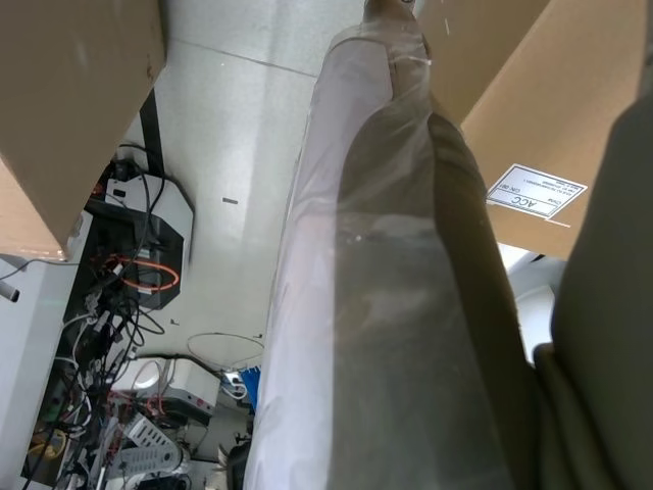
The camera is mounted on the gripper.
what is distance of the surface at x=282, y=183 to the camera
Roughly is fine. Spell it out.

forty-three inches

